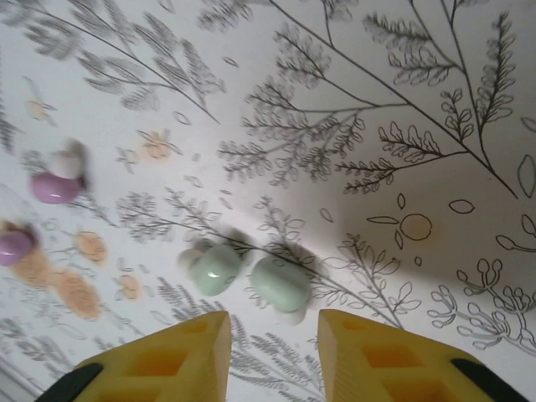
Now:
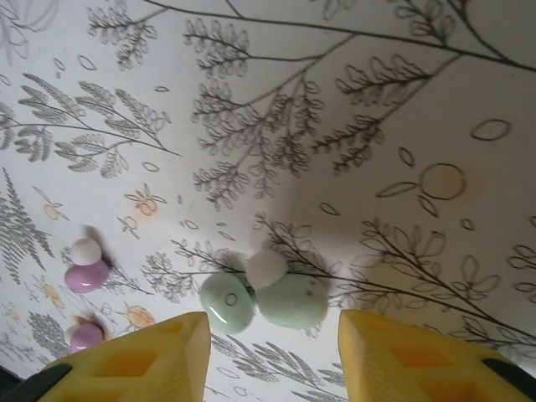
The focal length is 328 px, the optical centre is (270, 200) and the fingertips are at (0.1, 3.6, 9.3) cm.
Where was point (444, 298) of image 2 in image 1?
[378, 306]
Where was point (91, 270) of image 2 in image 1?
[66, 185]
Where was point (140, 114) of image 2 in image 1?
[197, 71]
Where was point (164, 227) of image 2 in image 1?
[166, 174]
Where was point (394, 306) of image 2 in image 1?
[339, 301]
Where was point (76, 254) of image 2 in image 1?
[55, 164]
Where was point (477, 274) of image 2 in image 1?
[408, 296]
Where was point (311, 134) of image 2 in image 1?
[341, 156]
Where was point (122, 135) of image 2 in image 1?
[167, 79]
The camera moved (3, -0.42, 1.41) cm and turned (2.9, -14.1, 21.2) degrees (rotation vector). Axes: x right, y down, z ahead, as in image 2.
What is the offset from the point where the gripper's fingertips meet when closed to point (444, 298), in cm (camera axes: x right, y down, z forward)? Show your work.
In image 1: (378, 306)
Lens distortion: small
With the camera's turn undone = (378, 306) rotated by (-2.9, 14.1, -21.2) degrees = (520, 270)
Disparity in x = 520 - 444 = 76 px
Pixels from centre = 520 - 270 = 250 px
Depth = (focal length · move right - pixels from centre · move ahead) / disparity = (328 · 3 - 250 · 1.41) / 76 = (984 - 352.5) / 76 = 631.5 / 76 = 8.3 cm
Right of the camera = (x - centre x) · depth / focal length = (444 - 270) · 8.3 / 328 = 4.4 cm
Down from the camera = (y - centre y) · depth / focal length = (298 - 200) · 8.3 / 328 = 2.5 cm
Offset = (right, down, depth) - fingertips = (4.4, 2.5, 8.3) - (0.1, 3.6, 9.3) = (4.3, -1.1, -1.0) cm
Would closing now pinch that exact spot? maybe
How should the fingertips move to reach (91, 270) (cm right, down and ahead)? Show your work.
In image 1: (66, 185)
Lens distortion: small
With the camera's turn undone = (66, 185) rotated by (-2.9, 14.1, -21.2) degrees = (173, 255)
Disparity in x = 173 - 91 = 82 px
Pixels from centre = 173 - 270 = -97 px
Depth = (focal length · move right - pixels from centre · move ahead) / disparity = (328 · 3 - (-97) · 1.41) / 82 = (984 - (-136.77)) / 82 = 1120.77 / 82 = 13.7 cm
Right of the camera = (x - centre x) · depth / focal length = (91 - 270) · 13.7 / 328 = -7.5 cm
Down from the camera = (y - centre y) · depth / focal length = (270 - 200) · 13.7 / 328 = 2.9 cm
Offset = (right, down, depth) - fingertips = (-7.5, 2.9, 13.7) - (0.1, 3.6, 9.3) = (-7.6, -0.7, 4.4) cm
Would closing now pinch that exact spot? no
